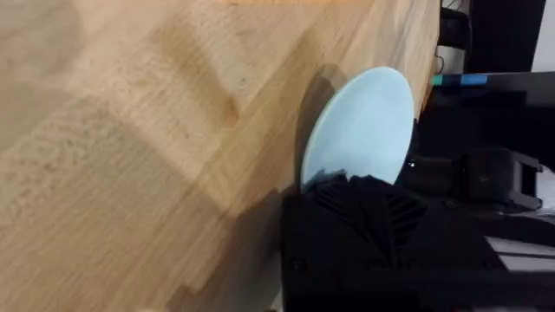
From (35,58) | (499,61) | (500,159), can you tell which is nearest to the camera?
(35,58)

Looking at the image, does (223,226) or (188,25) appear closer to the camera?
(188,25)

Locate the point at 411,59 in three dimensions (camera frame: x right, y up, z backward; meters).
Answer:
(0.206, 0.151, -0.476)

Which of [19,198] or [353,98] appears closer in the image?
[19,198]

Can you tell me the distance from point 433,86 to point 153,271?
94.24 inches

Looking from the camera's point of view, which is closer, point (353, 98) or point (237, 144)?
point (237, 144)

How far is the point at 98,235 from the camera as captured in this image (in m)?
0.084

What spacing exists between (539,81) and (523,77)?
85mm

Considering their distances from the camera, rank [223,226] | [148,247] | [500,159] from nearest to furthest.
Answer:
1. [148,247]
2. [223,226]
3. [500,159]

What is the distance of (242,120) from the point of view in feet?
0.437

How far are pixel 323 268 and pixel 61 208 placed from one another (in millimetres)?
91

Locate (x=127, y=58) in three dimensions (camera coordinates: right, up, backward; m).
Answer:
(-0.040, 0.027, -0.086)

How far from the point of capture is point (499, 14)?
72.07 inches

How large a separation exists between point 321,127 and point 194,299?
0.109m

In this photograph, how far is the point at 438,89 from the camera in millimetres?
2098

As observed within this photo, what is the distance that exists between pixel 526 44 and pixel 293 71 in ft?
7.727

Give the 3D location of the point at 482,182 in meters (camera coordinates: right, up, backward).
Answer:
(0.246, -0.028, -0.374)

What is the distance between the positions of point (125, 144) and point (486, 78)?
2447 mm

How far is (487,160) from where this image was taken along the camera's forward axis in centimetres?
38.3

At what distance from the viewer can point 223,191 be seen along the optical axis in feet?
0.416

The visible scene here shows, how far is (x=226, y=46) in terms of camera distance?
12.0 centimetres

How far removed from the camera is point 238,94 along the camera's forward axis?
0.129 meters

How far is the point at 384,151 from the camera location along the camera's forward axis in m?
0.207
